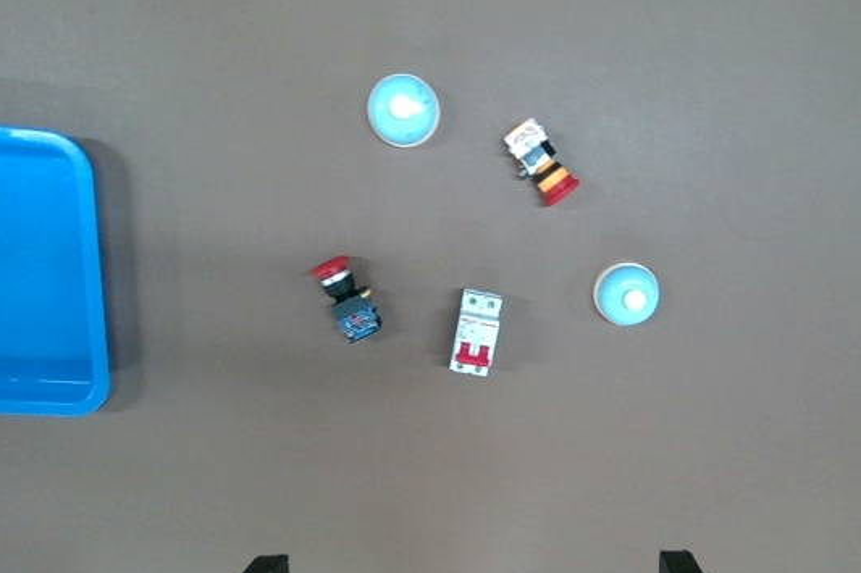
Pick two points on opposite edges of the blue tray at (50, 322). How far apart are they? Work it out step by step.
True size ≈ 26.1 cm
Edge pixels: (52, 133), (52, 414)
Apparent size = 414 − 133 = 281 px
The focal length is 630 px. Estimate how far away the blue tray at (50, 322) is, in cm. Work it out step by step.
Distance = focal length × true size / apparent size = 630 × 26.1 / 281 = 58.5 cm
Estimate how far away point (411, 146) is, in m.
0.58
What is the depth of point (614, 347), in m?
0.64
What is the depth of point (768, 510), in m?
0.70
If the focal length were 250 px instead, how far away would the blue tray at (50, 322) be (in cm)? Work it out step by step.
Distance = focal length × true size / apparent size = 250 × 26.1 / 281 = 23.2 cm
